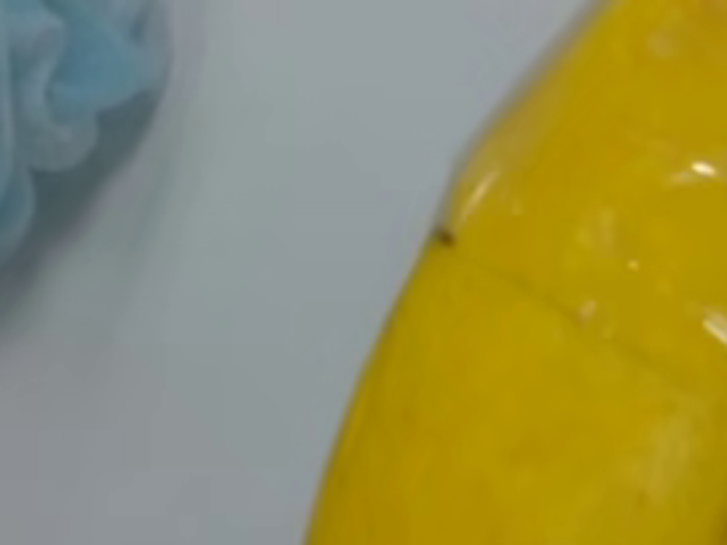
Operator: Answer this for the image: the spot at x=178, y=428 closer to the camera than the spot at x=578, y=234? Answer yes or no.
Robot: no
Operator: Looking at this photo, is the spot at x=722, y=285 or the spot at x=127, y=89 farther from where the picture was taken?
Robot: spot at x=127, y=89
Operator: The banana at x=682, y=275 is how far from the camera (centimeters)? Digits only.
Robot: 9.4
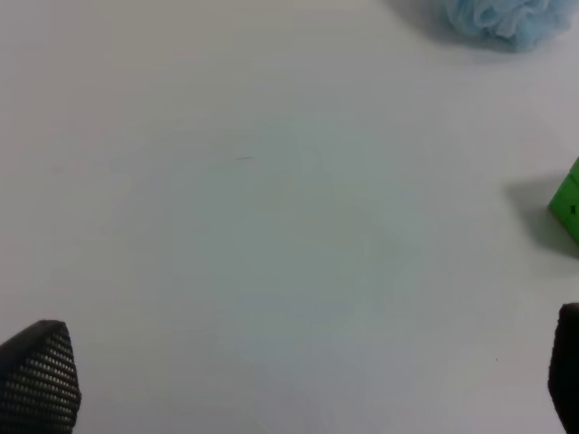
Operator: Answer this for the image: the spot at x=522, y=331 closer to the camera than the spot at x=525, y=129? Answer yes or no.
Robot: yes
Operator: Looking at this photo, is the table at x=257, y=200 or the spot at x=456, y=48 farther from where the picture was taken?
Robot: spot at x=456, y=48
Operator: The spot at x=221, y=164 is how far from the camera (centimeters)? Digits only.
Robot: 45.7
